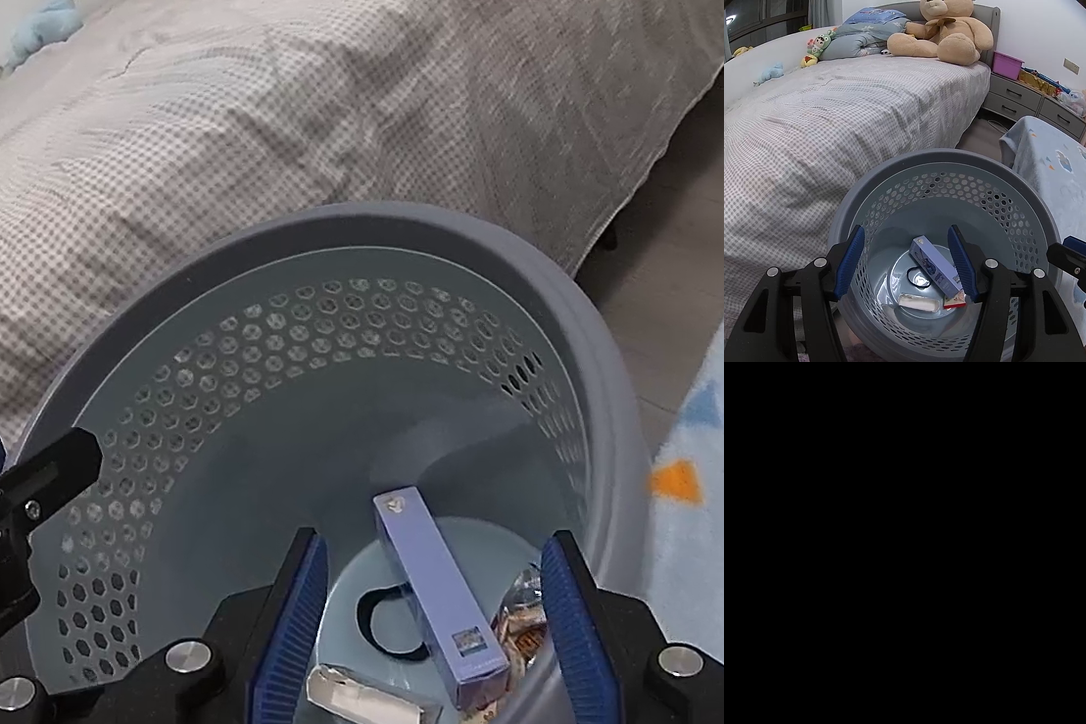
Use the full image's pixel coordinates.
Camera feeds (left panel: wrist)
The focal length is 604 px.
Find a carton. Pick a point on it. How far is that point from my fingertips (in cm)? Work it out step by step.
Where the fingertips would meet: pixel (440, 559), depth ≈ 12.9 cm
Carton: pixel (440, 591), depth ≈ 34.3 cm
Ahead = object depth - fingertip depth = 34.3 - 12.9 = 21.4 cm
Right of the fingertips ≈ 0.2 cm
Down from the fingertips ≈ 8.0 cm
Distance = √(ahead² + right² + down²) = √(21.4² + 0.2² + 8.0²) = 22.8 cm
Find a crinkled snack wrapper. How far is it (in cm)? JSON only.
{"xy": [520, 620], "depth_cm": 34.8}
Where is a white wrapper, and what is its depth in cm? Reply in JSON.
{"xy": [372, 703], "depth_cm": 34.4}
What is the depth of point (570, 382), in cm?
18.6
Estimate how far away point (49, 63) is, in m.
0.830
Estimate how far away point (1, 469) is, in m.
0.189
